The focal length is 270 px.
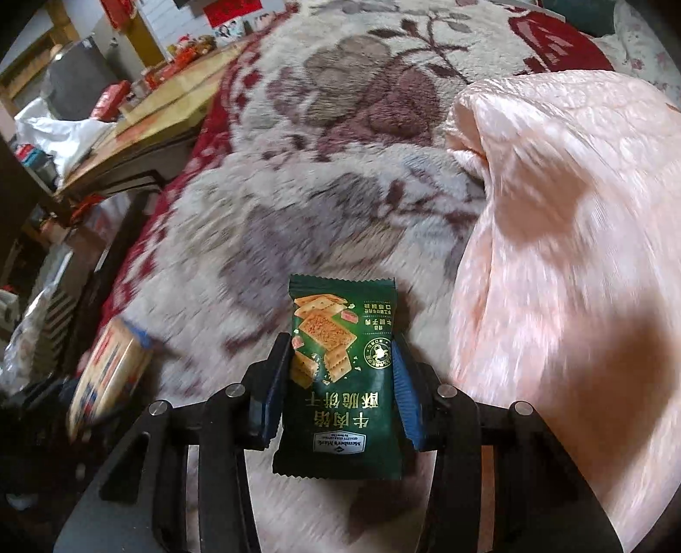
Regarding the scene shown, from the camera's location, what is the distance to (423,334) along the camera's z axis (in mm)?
126

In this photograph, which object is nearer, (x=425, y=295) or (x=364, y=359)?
(x=364, y=359)

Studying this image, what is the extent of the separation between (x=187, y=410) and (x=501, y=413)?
10.2 centimetres

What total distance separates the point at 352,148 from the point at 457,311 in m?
0.165

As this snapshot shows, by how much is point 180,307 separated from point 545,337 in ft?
0.660

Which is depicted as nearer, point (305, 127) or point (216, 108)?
point (305, 127)

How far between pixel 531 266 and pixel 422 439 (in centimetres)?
8.2

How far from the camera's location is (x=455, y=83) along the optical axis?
6.18 inches

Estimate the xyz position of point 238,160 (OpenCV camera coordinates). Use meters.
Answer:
(-0.101, -0.115, 0.234)

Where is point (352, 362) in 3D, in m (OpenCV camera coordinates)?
(0.005, 0.036, 0.106)

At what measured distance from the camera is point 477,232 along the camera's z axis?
0.406 ft

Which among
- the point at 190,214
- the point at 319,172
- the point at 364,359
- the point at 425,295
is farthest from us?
the point at 190,214

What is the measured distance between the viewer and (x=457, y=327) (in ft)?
0.386

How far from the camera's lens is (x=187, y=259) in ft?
0.571

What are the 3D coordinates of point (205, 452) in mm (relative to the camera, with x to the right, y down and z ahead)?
(-34, 44, 50)

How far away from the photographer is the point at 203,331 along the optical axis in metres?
0.143

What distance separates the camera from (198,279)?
0.162m

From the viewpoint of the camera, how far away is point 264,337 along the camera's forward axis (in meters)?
0.136

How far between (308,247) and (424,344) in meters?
0.087

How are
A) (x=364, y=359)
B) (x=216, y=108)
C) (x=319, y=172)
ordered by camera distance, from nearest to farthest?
(x=364, y=359)
(x=319, y=172)
(x=216, y=108)

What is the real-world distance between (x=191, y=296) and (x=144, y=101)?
1.310 m

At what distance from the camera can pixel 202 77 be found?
0.480 meters

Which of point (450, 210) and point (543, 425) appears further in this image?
point (450, 210)
